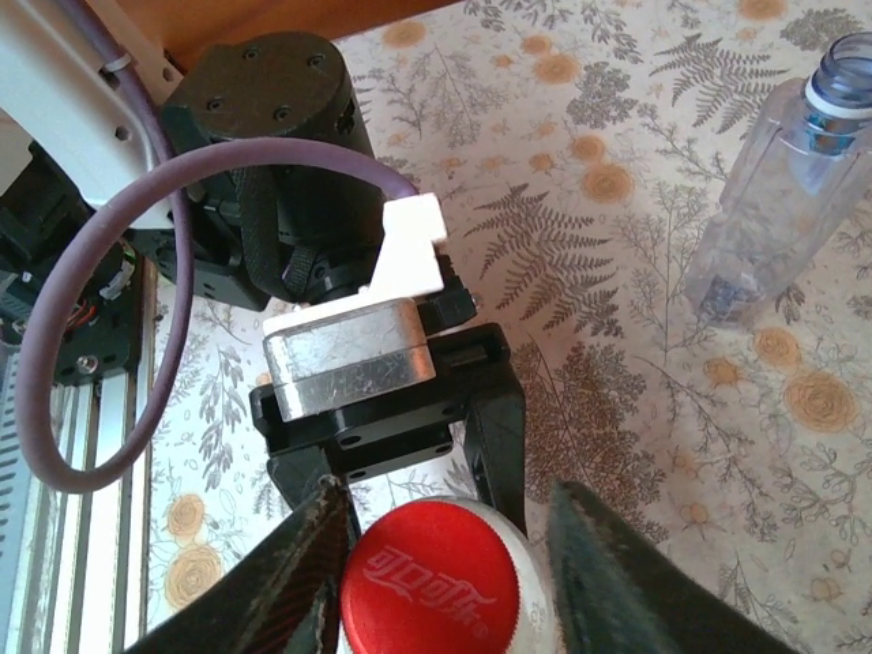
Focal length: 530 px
[request] Suppose the red cap at [431, 578] and the bottle at [800, 170] swapped spots. In the image, which side of the bottle at [800, 170] would the red cap at [431, 578] then be on: left or right?
[reply] Right.
[request] In a depth map coloured red for near and blue for far, would the bottle at [800, 170] be redder than the red cap at [431, 578]?
[reply] No.
[request] Which half of the photo could be discarded by mistake without losing the bottle at [800, 170], right or left?
[reply] Left.
